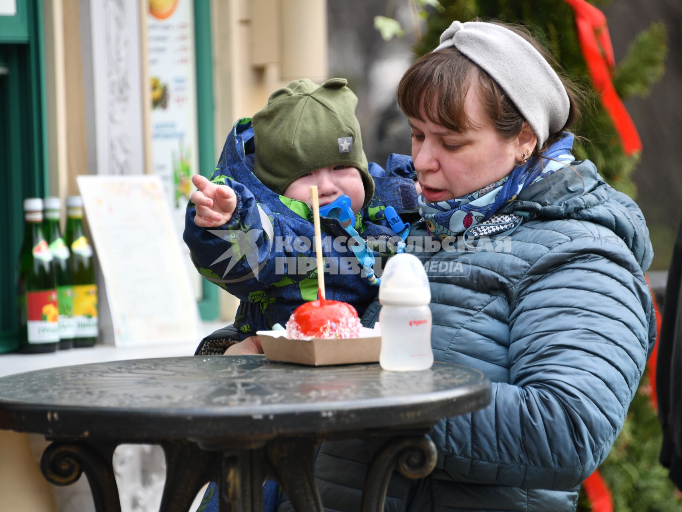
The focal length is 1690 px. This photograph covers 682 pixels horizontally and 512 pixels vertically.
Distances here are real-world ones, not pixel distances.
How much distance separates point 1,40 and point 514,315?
3.17 metres

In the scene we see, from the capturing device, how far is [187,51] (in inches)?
286

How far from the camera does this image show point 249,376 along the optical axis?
9.32 ft

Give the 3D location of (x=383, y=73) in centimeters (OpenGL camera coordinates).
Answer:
(42, 182, -1689)

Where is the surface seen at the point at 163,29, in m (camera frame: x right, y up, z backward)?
(-0.74, 0.95, -7.08)

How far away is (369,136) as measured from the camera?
16.6 m

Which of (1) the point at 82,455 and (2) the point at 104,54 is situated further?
(2) the point at 104,54

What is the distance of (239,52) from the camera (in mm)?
7458

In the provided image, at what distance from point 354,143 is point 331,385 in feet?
6.03

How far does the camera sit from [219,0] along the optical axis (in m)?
7.32

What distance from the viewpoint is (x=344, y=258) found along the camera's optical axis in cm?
416

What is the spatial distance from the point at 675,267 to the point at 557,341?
5.19 feet

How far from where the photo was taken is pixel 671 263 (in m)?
4.55

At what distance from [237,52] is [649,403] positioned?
93.6 inches

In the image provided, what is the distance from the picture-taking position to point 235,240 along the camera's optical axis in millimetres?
3704

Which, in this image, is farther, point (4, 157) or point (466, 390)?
point (4, 157)

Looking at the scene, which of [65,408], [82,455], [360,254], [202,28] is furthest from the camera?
[202,28]

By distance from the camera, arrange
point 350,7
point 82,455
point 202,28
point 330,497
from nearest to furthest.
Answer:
1. point 82,455
2. point 330,497
3. point 202,28
4. point 350,7

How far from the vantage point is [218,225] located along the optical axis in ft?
11.7

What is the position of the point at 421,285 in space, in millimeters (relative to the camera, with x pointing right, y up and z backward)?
(139, -50, -2909)

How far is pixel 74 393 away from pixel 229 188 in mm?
1045

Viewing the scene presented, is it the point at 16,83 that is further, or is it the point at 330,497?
the point at 16,83

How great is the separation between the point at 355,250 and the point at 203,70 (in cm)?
332
